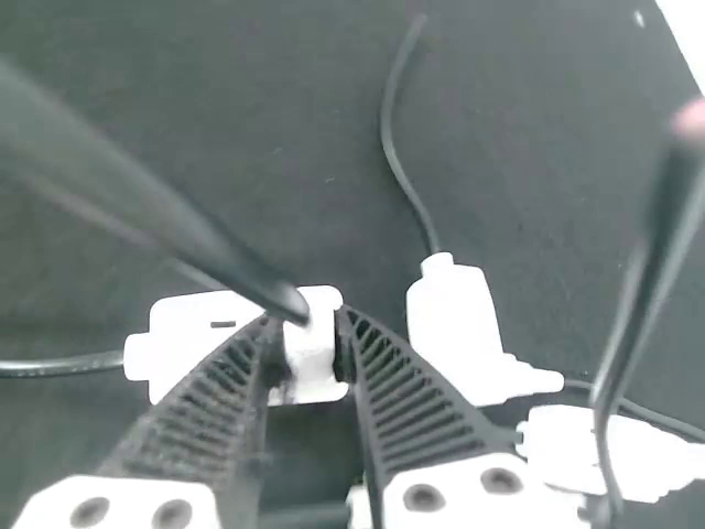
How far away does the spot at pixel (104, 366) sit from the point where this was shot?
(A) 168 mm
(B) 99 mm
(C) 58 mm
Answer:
A
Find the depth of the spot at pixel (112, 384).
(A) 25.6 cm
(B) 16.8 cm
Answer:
B
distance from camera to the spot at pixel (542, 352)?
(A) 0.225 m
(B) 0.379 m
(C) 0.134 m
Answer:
A
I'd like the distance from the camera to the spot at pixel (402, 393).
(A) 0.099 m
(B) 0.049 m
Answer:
A
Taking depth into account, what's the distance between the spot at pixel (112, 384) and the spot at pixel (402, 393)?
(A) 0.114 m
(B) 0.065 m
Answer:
A
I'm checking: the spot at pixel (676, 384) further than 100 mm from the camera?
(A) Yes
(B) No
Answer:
A
